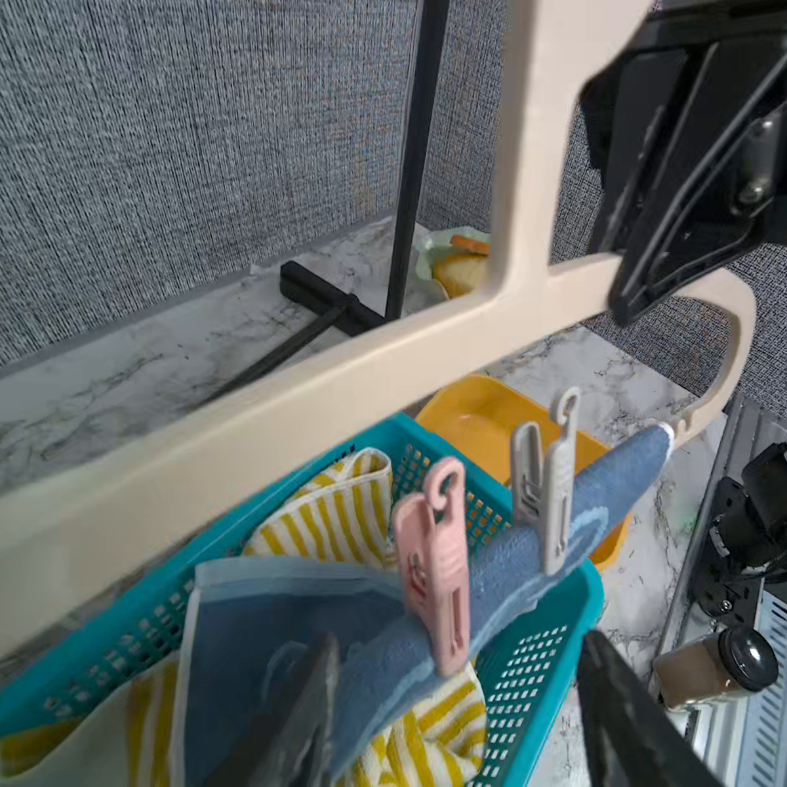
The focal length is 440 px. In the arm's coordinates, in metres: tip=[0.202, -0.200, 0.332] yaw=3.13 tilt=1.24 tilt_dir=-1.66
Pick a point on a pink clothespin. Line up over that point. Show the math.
Pink clothespin: pixel (431, 545)
Spot straight below the gripper: (413, 706)
Error right in the picture ≈ -0.003 m
Error up in the picture ≈ 0.027 m
Picture right, in the arm's axes = (cos(yaw), sin(yaw)) = (cos(3.13), sin(3.13)) = (-1.000, 0.012)
Picture up, in the arm's axes = (-sin(yaw), cos(yaw)) = (-0.012, -1.000)
Move = error right * picture right + error up * picture up = -0.003 * (-1.000, 0.012) + 0.027 * (-0.012, -1.000) = (0.003, -0.027) m
Goal = tip + move = (0.202, -0.200) + (0.003, -0.027) = (0.205, -0.227) m
Distance to move = sqrt(0.003^2 + (-0.027)^2) = 0.027 m
Lined up before the move (within 0.02 m)? 0.027 >= 0.02, so no
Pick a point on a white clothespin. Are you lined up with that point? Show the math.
White clothespin: pixel (540, 477)
Spot straight below the gripper: (413, 706)
Error right in the picture ≈ 0.039 m
Error up in the picture ≈ 0.063 m
Picture right, in the arm's axes = (cos(yaw), sin(yaw)) = (cos(3.13), sin(3.13)) = (-1.000, 0.012)
Picture up, in the arm's axes = (-sin(yaw), cos(yaw)) = (-0.012, -1.000)
Move = error right * picture right + error up * picture up = 0.039 * (-1.000, 0.012) + 0.063 * (-0.012, -1.000) = (-0.040, -0.063) m
Goal = tip + move = (0.202, -0.200) + (-0.040, -0.063) = (0.162, -0.263) m
Distance to move = sqrt((-0.040)^2 + (-0.063)^2) = 0.075 m
Lined up (within 0.02 m)? 0.075 >= 0.02, so no
